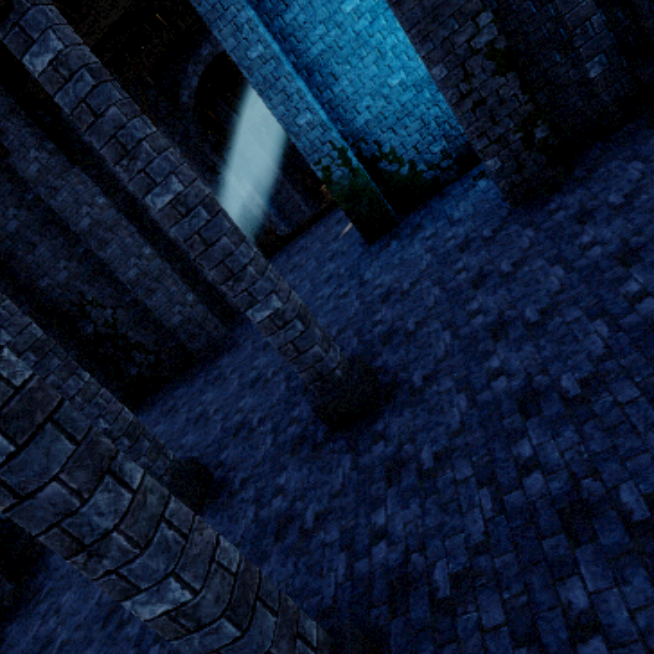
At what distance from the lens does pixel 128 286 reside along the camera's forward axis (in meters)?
13.9

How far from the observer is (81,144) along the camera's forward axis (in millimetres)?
14390

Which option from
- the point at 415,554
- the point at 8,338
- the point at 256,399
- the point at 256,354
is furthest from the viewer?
the point at 256,354

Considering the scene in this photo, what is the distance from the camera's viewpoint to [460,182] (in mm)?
12373

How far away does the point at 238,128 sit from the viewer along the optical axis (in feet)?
70.8

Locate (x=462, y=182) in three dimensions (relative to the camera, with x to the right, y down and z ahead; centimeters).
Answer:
(279, -293, 1227)

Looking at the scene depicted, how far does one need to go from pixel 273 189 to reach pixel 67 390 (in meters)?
21.6

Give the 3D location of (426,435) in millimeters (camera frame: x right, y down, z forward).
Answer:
(1048, 1159, 5993)

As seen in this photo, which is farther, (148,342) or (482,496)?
(148,342)

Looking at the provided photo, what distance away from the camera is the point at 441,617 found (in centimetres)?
408

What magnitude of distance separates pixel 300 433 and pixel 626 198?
5.07 meters

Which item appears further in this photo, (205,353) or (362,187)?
(205,353)

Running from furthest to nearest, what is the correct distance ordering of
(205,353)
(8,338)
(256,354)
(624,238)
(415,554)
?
(205,353)
(256,354)
(8,338)
(624,238)
(415,554)

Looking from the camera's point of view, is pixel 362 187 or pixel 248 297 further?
pixel 362 187

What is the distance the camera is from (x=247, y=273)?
6.49 m

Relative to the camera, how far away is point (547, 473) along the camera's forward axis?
179 inches

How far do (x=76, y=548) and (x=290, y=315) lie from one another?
13.4ft

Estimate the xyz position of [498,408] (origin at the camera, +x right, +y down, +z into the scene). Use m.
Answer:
(1.67, 0.81, 5.60)

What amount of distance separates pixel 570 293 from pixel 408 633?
4034mm

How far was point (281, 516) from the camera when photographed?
6536 mm

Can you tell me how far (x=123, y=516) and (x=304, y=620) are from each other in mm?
1517

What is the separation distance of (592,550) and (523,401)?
1850 millimetres

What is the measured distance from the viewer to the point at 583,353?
17.9 feet
